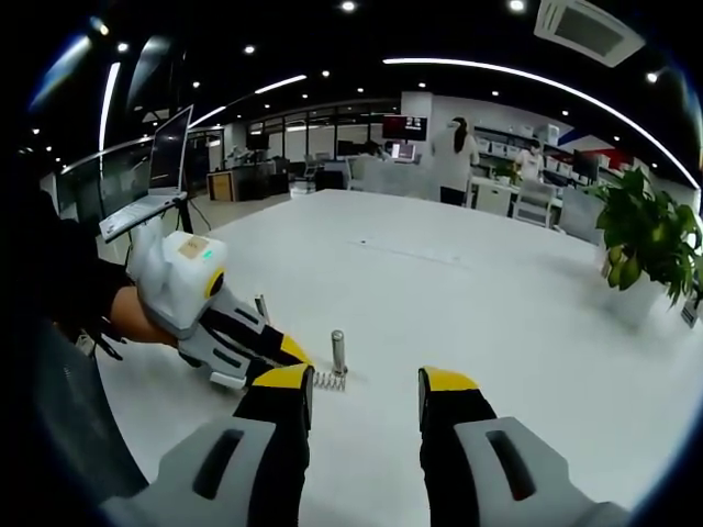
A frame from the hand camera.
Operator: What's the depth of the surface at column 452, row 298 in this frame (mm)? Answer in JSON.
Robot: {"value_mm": 357}
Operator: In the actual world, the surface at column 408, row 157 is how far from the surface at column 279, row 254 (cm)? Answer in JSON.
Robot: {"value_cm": 319.0}
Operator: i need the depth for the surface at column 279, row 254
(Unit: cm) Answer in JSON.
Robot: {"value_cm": 48.6}
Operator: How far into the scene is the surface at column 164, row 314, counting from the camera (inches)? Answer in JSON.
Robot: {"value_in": 4.7}
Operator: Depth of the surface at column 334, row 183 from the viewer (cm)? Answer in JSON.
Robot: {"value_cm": 440.2}
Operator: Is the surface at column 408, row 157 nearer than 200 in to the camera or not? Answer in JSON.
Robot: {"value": true}
